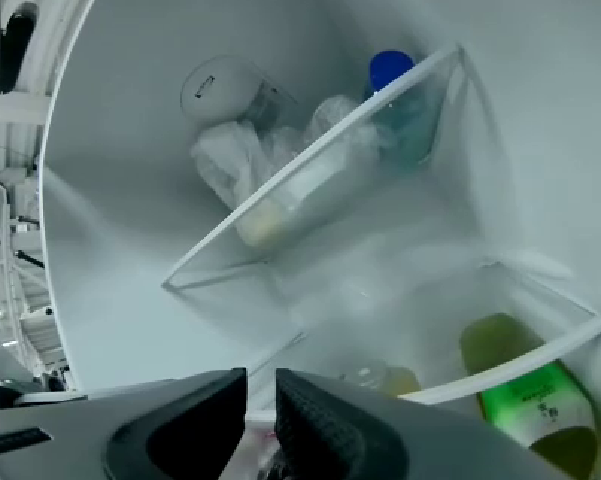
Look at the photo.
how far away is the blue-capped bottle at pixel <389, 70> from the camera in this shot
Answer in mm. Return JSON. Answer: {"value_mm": 176}
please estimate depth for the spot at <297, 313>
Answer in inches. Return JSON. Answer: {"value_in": 19.9}
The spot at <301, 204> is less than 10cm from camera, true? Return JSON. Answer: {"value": false}
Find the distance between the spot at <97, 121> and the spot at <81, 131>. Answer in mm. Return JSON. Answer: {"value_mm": 28}
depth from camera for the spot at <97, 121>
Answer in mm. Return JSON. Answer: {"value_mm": 203}
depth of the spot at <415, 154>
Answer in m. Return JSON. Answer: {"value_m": 0.328}
